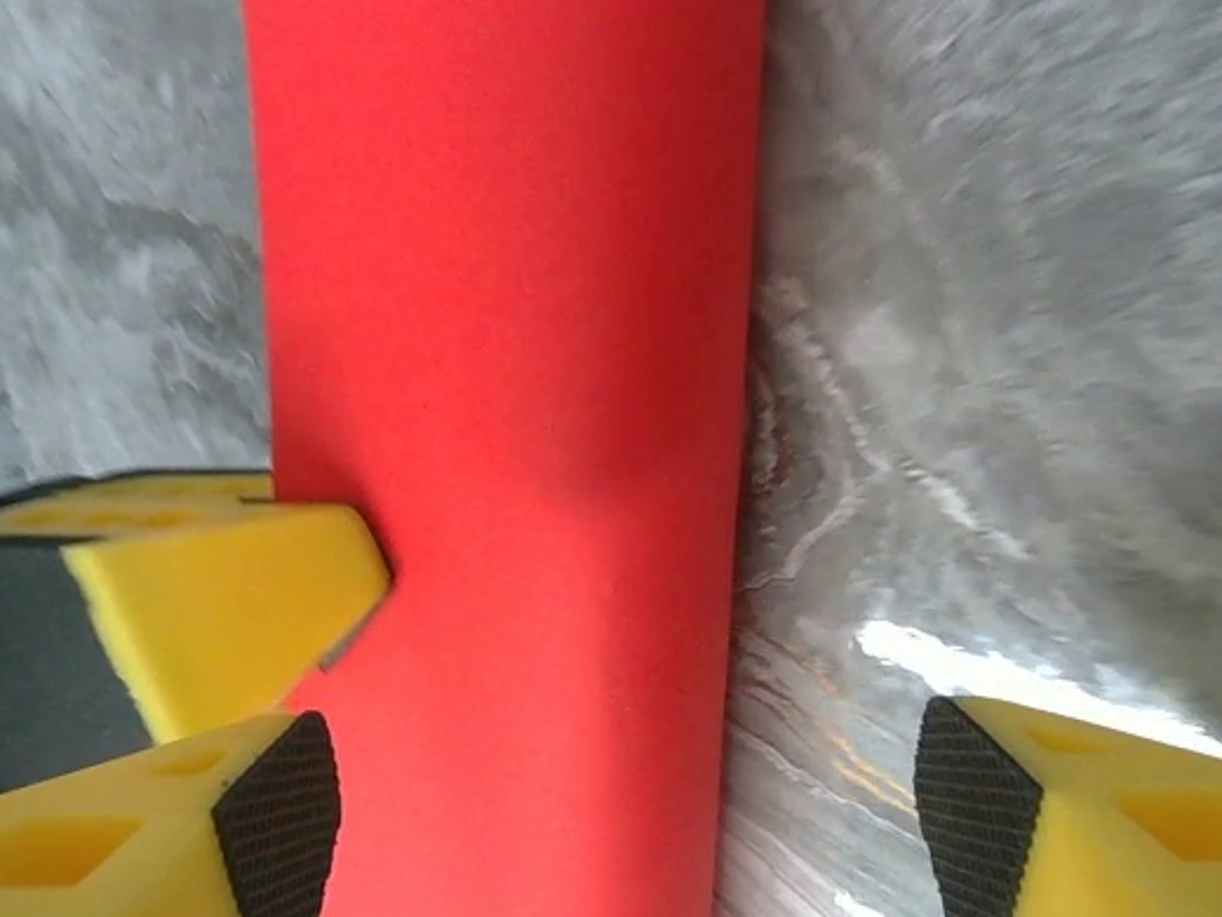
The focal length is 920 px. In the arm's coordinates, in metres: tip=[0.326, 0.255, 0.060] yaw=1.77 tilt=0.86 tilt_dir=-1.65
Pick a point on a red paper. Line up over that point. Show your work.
Red paper: at (504, 92)
Where the gripper would land: (873, 608)
Error right in the picture: about -0.033 m
Error up in the picture: about 0.067 m
Picture right, in the arm's axes = (cos(yaw), sin(yaw)) = (cos(1.77), sin(1.77)) = (-0.198, 0.980)
Picture up, in the arm's axes = (-sin(yaw), cos(yaw)) = (-0.980, -0.198)
Move = error right * picture right + error up * picture up = -0.033 * (-0.198, 0.980) + 0.067 * (-0.980, -0.198) = (-0.059, -0.046) m
Target = tip + move = (0.326, 0.255) + (-0.059, -0.046) = (0.267, 0.209) m
Distance to move = sqrt((-0.059)^2 + (-0.046)^2) = 0.075 m
Lined up before the move (within 0.02 m)? 0.075 >= 0.02, so no
